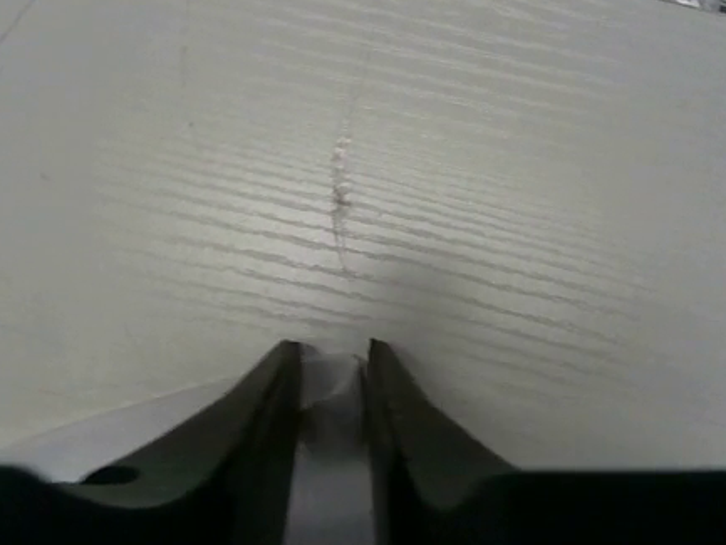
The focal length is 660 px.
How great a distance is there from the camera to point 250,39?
0.16 meters

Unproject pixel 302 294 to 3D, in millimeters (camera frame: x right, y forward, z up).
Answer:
(-14, 153, -5)

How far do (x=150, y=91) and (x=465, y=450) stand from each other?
118mm

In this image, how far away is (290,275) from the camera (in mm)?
153

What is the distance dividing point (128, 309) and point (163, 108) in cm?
4.9

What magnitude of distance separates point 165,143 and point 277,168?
2.8 cm

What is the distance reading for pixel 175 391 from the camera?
0.503 ft

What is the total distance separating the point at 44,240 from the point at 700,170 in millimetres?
155

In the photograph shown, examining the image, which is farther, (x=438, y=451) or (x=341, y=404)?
(x=341, y=404)

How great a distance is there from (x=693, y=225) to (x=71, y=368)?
0.15 m

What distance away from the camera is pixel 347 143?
15.4 cm

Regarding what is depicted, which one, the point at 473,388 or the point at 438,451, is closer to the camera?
the point at 438,451

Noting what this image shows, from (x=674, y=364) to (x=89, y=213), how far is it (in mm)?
141

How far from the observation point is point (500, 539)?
3.1cm

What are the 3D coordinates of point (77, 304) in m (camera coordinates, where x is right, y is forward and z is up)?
(-0.068, 0.156, -0.008)

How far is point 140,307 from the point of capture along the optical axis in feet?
0.51

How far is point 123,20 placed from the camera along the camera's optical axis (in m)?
0.16

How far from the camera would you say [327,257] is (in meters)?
0.15

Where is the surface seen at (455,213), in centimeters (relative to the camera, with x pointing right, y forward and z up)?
(2.1, 15.2, 1.3)

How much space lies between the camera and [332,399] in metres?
0.15
